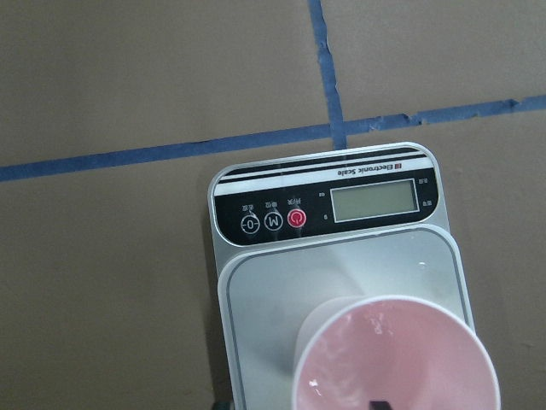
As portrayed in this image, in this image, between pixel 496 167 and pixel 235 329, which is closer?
pixel 235 329

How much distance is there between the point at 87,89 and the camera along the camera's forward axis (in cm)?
26.9

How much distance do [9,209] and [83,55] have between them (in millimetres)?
114

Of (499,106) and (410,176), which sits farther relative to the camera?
(499,106)

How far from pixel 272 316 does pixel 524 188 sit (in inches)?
7.64

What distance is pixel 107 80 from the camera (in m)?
0.270

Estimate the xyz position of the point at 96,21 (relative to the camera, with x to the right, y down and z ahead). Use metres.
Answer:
(-0.122, -0.128, 0.273)

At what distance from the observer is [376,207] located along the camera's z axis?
9.86 inches

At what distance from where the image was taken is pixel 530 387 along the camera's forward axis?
0.859 feet

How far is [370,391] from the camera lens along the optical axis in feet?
0.764

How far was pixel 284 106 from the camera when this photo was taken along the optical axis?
273 millimetres

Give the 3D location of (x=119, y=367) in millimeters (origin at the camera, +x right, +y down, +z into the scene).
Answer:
(-98, 101, 251)

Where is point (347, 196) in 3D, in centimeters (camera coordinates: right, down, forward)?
(4.7, -0.7, 25.0)

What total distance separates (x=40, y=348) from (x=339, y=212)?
0.208 meters

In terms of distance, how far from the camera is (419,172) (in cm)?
25.3

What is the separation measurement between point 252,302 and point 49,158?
165mm

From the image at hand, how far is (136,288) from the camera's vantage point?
25.6 centimetres

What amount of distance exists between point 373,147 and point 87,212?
0.190 m

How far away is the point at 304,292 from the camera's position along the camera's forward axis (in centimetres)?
24.8

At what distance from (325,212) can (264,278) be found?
5.7cm
